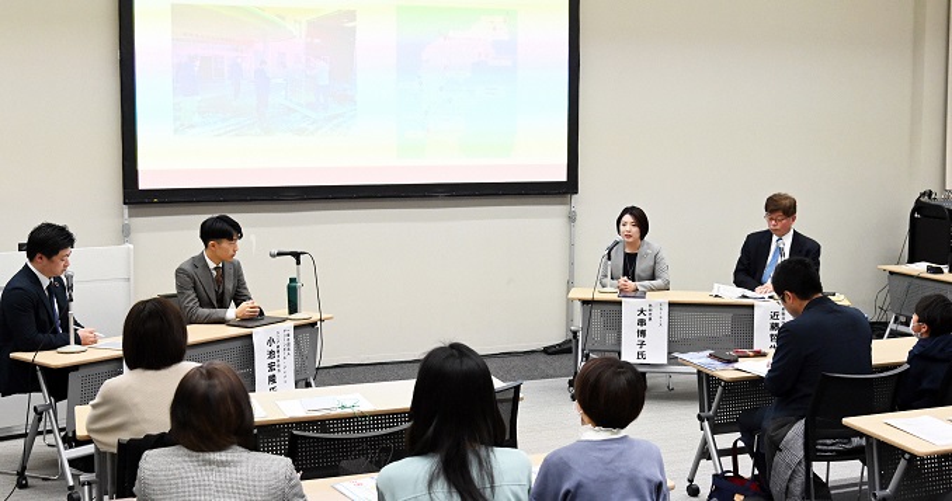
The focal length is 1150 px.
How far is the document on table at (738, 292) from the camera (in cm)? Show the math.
Edges: (712, 289), (771, 298)
Real span: about 37.6 cm
Apparent span = sqrt((771 - 712)^2 + (298 - 289)^2) = 60 px
Depth = focal length * real span / apparent span = 1150 * 37.6 / 60 = 720.7 cm
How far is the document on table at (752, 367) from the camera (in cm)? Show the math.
Edges: (734, 367), (770, 367)
Real span: about 16.5 cm
Apparent span = 770 - 734 = 36 px
Depth = focal length * real span / apparent span = 1150 * 16.5 / 36 = 527.1 cm
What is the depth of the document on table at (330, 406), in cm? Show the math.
Edges: (280, 409), (369, 401)
Real span: about 35.4 cm
Apparent span = sqrt((369 - 280)^2 + (409 - 401)^2) = 89 px
Depth = focal length * real span / apparent span = 1150 * 35.4 / 89 = 457.4 cm
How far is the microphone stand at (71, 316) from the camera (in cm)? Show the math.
Edges: (72, 274), (72, 352)
Real span: about 38.1 cm
Apparent span = 352 - 274 = 78 px
Depth = focal length * real span / apparent span = 1150 * 38.1 / 78 = 561.7 cm
